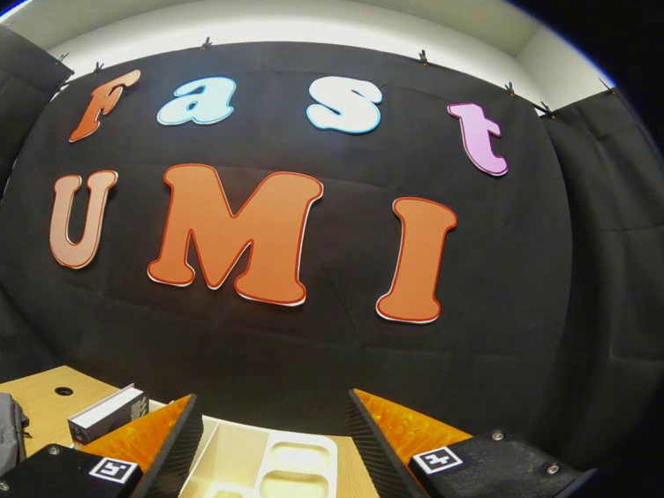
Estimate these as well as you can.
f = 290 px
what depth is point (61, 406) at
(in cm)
31.0 cm.
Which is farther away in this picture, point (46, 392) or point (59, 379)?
Point (59, 379) is farther.
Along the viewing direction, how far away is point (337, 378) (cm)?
Around 55.0 cm.
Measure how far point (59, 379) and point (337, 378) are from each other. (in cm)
My estimate is 77.0 cm.
